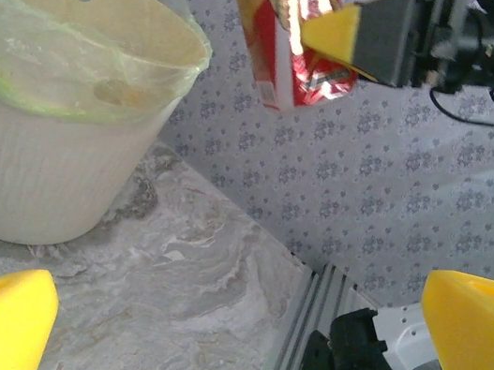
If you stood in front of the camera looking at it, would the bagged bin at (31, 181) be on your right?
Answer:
yes
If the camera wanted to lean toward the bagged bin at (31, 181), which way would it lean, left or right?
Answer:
left
